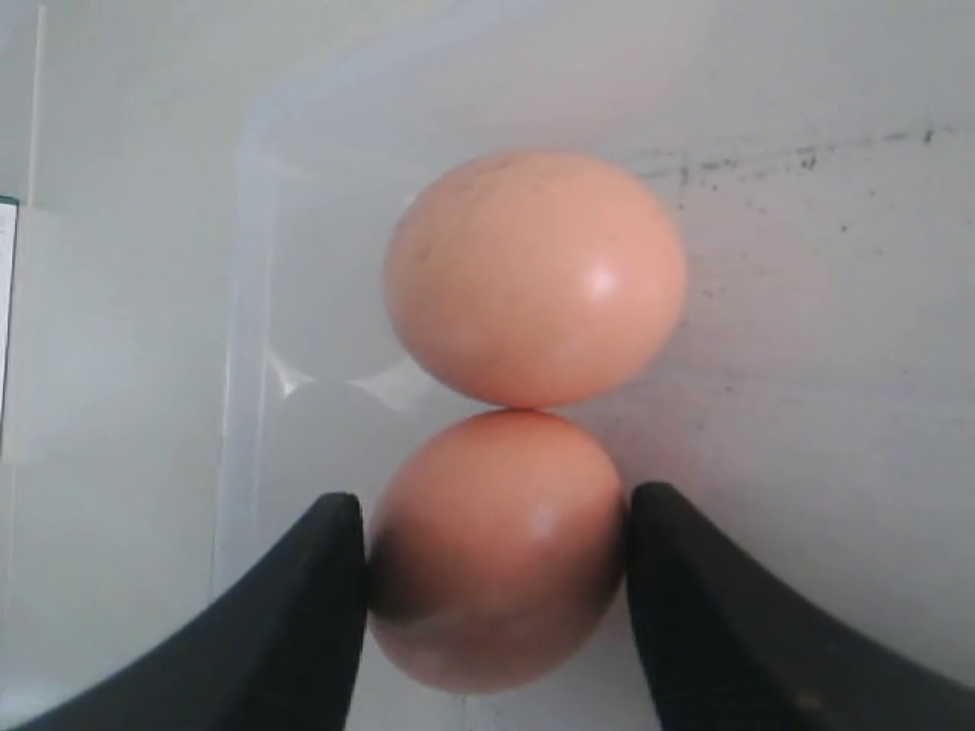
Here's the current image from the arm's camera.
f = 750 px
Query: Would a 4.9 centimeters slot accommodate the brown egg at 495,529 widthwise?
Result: Yes.
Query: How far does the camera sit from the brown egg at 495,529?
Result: The camera is separated from the brown egg at 495,529 by 10.0 centimeters.
